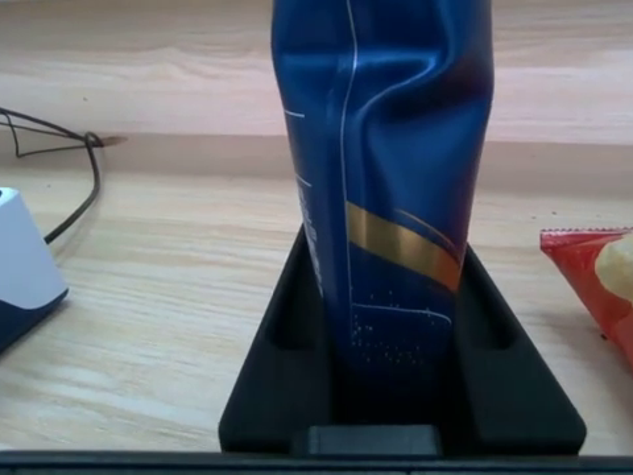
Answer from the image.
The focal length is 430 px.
(1) hey which is further back, point (206, 95) or point (389, 306)
Solution: point (206, 95)
(2) Point (514, 73) and the blue pouch at (385, 198): which of them is farther from the lens?
Solution: point (514, 73)
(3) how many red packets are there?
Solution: just one
(4) I'm trying to tell which is farther from the camera, point (3, 129) or point (56, 219).
Solution: point (3, 129)
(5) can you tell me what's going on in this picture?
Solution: a shiny blue packet with a gold stripe is up close at a black gripper, over a light wood surface with a red packet off to the right and a white and dark object on the left.
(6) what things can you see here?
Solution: blue packet, red packet, black gripper, white and dark object, black cable
